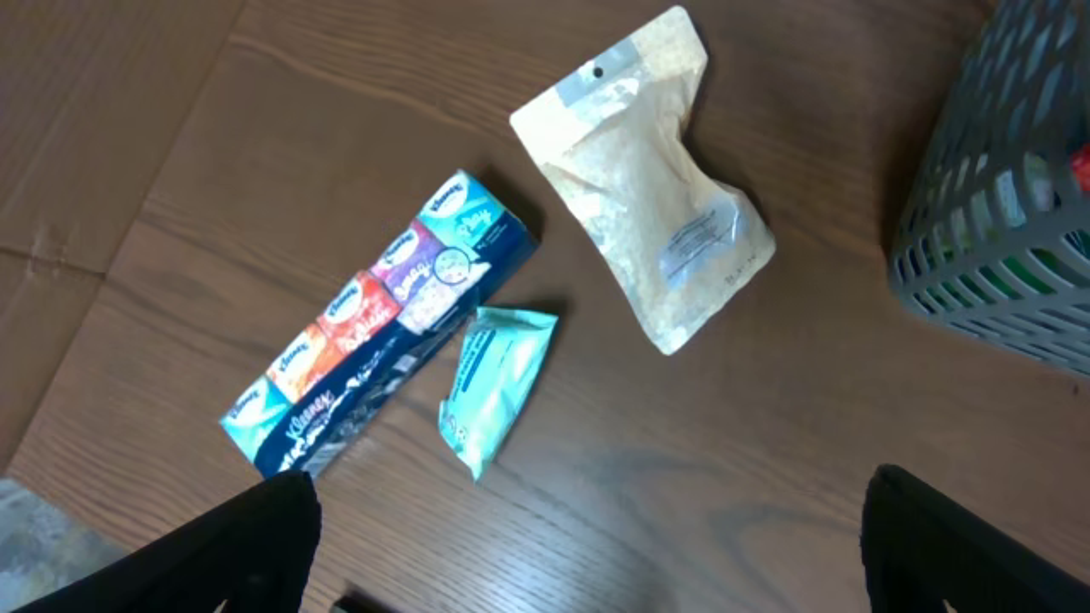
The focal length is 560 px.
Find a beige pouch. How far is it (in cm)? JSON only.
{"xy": [675, 229], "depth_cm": 39.1}
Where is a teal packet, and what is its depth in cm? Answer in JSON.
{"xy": [504, 346], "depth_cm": 39.1}
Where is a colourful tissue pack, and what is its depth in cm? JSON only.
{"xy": [402, 305], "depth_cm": 39.9}
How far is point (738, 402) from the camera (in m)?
0.407
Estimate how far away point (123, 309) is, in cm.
51.1
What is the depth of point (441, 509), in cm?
43.1
